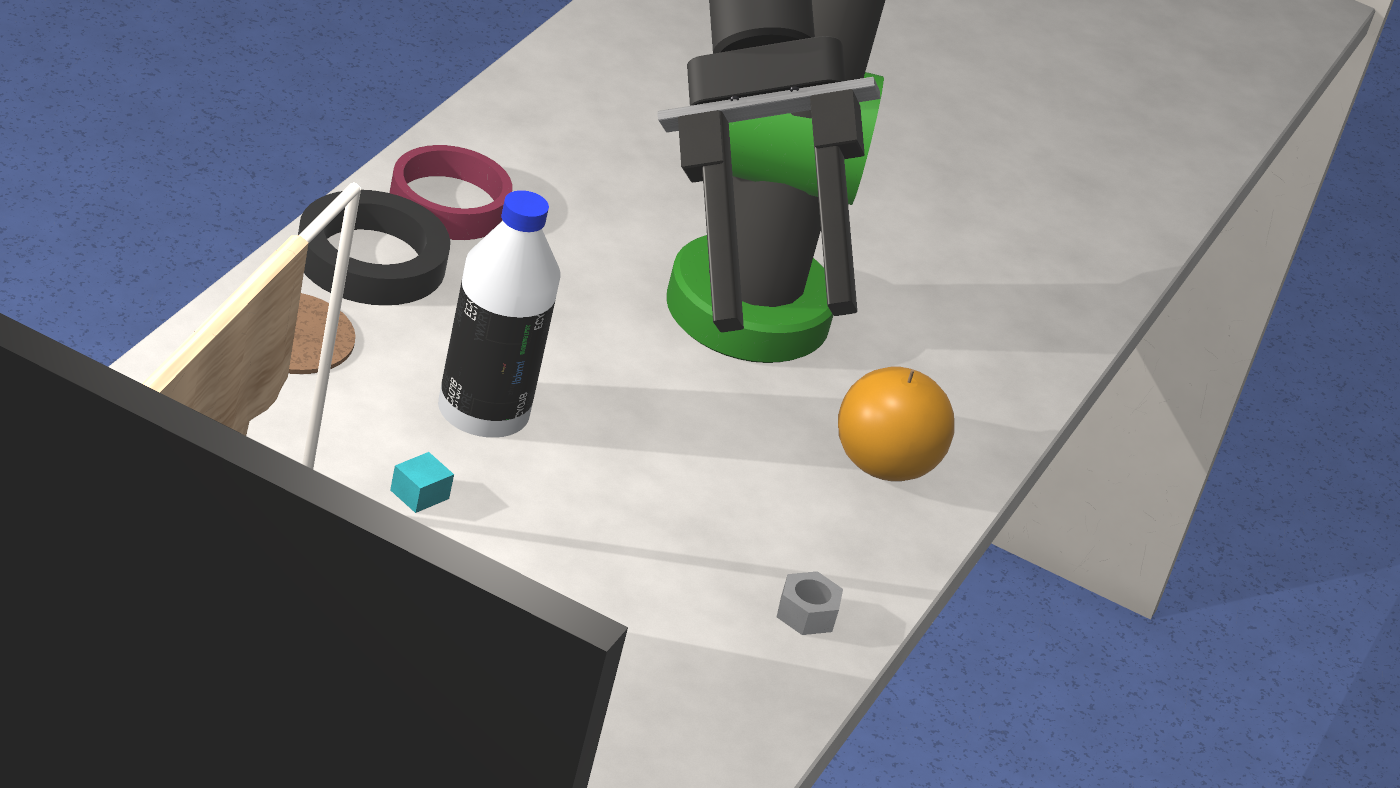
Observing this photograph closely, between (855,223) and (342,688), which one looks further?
(855,223)

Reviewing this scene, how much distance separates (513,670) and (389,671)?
2.69 inches

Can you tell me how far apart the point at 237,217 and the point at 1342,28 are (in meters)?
1.359

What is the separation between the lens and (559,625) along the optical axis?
1376 millimetres

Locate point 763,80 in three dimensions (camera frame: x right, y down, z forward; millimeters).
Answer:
(35, -174, 1761)

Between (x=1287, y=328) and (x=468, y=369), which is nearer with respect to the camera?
(x=468, y=369)

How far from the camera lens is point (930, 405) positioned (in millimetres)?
2219

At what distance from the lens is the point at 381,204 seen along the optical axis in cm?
235.8

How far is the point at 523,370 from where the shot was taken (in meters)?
2.177

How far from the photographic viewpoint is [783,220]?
2290 millimetres

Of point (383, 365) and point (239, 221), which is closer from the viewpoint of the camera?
point (383, 365)

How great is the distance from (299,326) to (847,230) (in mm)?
637

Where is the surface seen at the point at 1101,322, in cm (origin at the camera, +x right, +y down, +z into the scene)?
(31.3, -5.6, 247.5)

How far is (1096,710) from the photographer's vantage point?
330.6 centimetres

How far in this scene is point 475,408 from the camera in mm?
2190

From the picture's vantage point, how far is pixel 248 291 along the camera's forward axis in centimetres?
184.1

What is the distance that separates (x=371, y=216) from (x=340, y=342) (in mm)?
150
